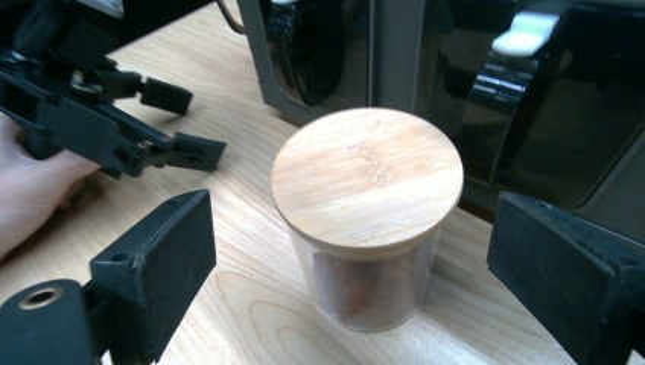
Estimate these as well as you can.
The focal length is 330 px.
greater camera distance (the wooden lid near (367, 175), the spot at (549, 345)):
the spot at (549, 345)
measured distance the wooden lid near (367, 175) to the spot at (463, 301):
9.6 cm
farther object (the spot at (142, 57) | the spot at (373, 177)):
the spot at (142, 57)
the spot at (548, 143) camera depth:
12.8 cm
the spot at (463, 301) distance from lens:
16.5 cm
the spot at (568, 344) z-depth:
7.0 cm
